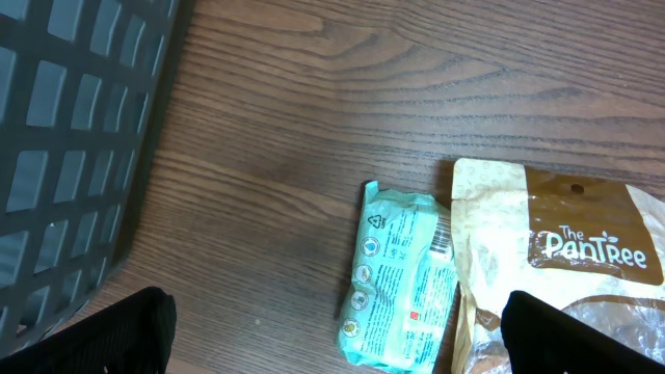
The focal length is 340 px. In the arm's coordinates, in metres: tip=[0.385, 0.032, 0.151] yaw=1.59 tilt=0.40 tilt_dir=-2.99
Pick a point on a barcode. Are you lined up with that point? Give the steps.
Barcode: pixel (440, 245)
Where the gripper would land: (344, 221)
Error right in the image ≈ 0.065 m
Error up in the image ≈ -0.012 m
Image right, in the arm's axes = (cos(yaw), sin(yaw)) = (cos(1.59), sin(1.59)) = (-0.019, 1.000)
Image up, in the arm's axes = (-sin(yaw), cos(yaw)) = (-1.000, -0.019)
Move = error right * image right + error up * image up = 0.065 * (-0.019, 1.000) + (-0.012) * (-1.000, -0.019) = (0.011, 0.065) m
Target = tip + move = (0.385, 0.032) + (0.011, 0.065) = (0.396, 0.097) m
Length of the move = sqrt(0.011^2 + 0.065^2) = 0.066 m
Lined up (within 0.02 m)? 0.066 >= 0.02, so no
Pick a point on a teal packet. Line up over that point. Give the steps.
Teal packet: pixel (398, 302)
Where the gripper would land: (344, 221)
Error right in the image ≈ 0.037 m
Error up in the image ≈ -0.051 m
Image right, in the arm's axes = (cos(yaw), sin(yaw)) = (cos(1.59), sin(1.59)) = (-0.019, 1.000)
Image up, in the arm's axes = (-sin(yaw), cos(yaw)) = (-1.000, -0.019)
Move = error right * image right + error up * image up = 0.037 * (-0.019, 1.000) + (-0.051) * (-1.000, -0.019) = (0.050, 0.038) m
Target = tip + move = (0.385, 0.032) + (0.050, 0.038) = (0.435, 0.070) m
Length of the move = sqrt(0.050^2 + 0.038^2) = 0.063 m
Lined up to begin with (within 0.02 m)? 0.063 >= 0.02, so no
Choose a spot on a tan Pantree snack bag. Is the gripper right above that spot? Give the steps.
Tan Pantree snack bag: pixel (559, 234)
Where the gripper would land: (344, 221)
Error right in the image ≈ 0.125 m
Error up in the image ≈ 0.003 m
Image right, in the arm's axes = (cos(yaw), sin(yaw)) = (cos(1.59), sin(1.59)) = (-0.019, 1.000)
Image up, in the arm's axes = (-sin(yaw), cos(yaw)) = (-1.000, -0.019)
Move = error right * image right + error up * image up = 0.125 * (-0.019, 1.000) + 0.003 * (-1.000, -0.019) = (-0.005, 0.125) m
Target = tip + move = (0.385, 0.032) + (-0.005, 0.125) = (0.380, 0.157) m
Length of the move = sqrt((-0.005)^2 + 0.125^2) = 0.125 m
Lined up (within 0.02 m)? 0.125 >= 0.02, so no
